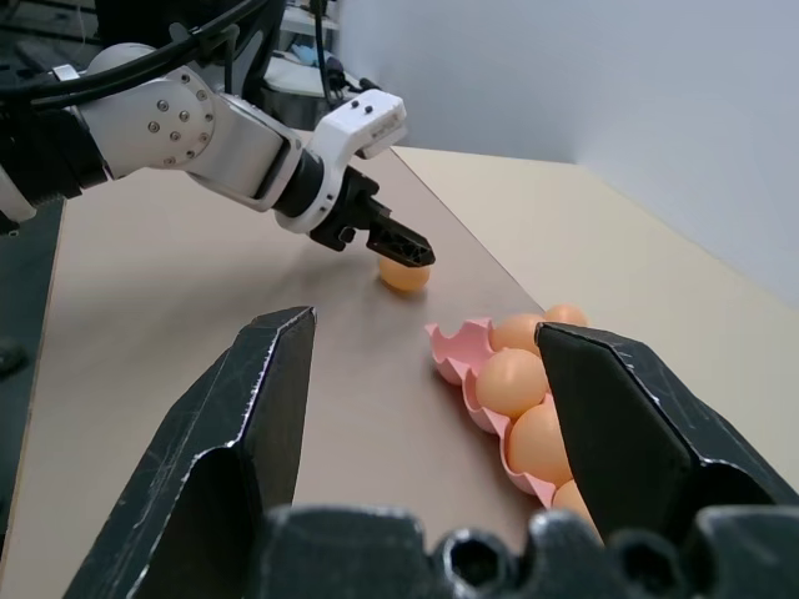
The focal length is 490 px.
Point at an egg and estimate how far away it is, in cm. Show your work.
Location: (512, 383)
Edge pixels: (480, 369), (543, 394)
Size in pixels = √((543 - 480)² + (394 - 369)²) = 68 px
Actual size ≈ 4.0 cm
Distance = focal length × actual size / size in pixels = 490 × 4.0 / 68 = 28.8 cm
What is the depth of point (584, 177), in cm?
85.1
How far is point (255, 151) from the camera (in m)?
0.301
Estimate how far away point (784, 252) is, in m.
0.606
